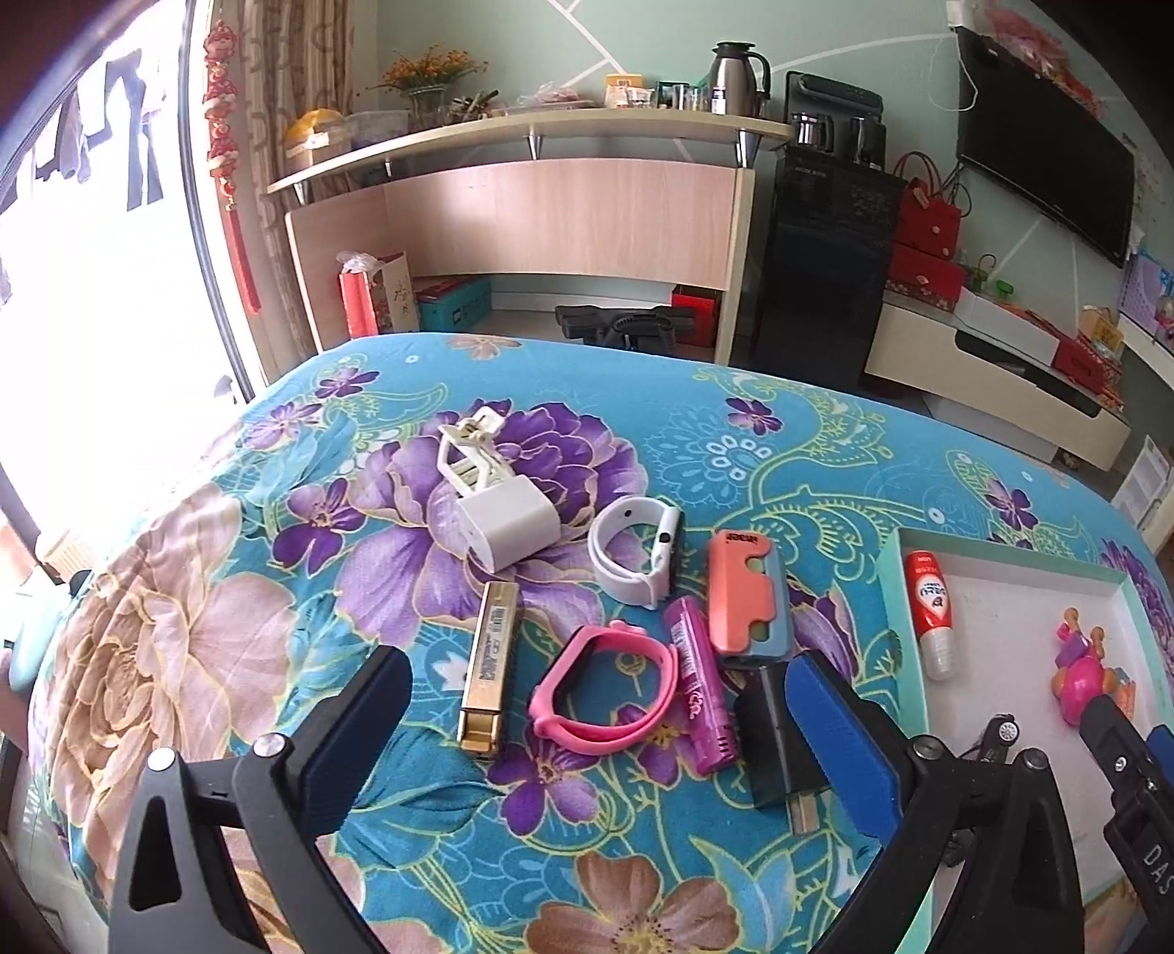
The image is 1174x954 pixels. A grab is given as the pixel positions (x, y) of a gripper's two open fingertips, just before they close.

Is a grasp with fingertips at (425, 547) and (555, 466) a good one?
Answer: Yes

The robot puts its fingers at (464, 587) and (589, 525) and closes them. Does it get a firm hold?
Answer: No

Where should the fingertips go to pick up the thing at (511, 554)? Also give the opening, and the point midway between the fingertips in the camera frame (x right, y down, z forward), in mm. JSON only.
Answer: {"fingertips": [[437, 519], [540, 473]], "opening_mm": 64, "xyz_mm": [-59, -12, 248]}

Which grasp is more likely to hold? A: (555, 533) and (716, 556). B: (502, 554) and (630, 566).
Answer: A

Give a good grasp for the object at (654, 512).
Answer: [[568, 538], [701, 561]]

